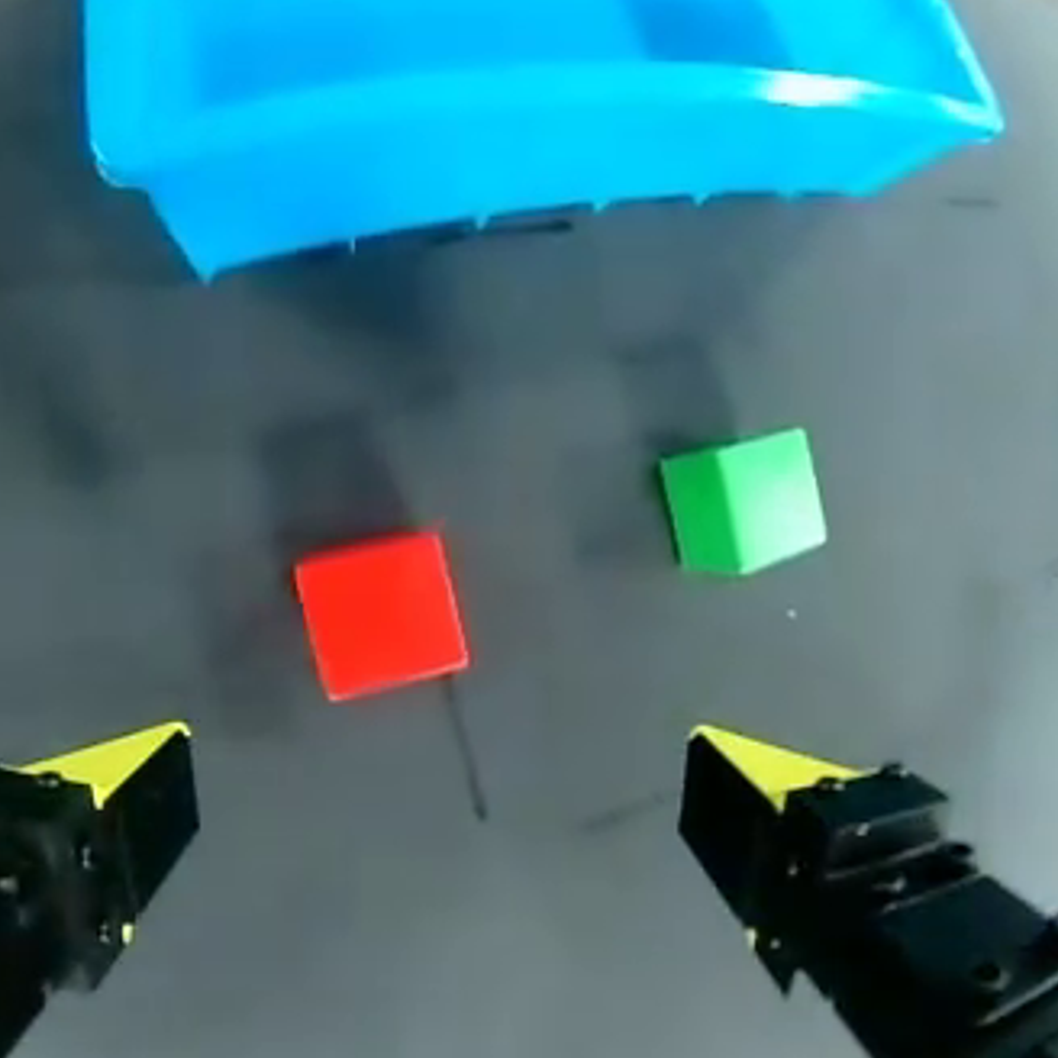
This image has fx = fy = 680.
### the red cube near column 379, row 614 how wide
Roughly 3.0 cm

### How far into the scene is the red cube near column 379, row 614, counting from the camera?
Roughly 13.3 cm

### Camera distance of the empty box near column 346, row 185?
Roughly 12.5 cm

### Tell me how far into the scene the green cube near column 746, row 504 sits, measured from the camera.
Roughly 14.5 cm

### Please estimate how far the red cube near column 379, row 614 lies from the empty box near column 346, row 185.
Roughly 8.6 cm

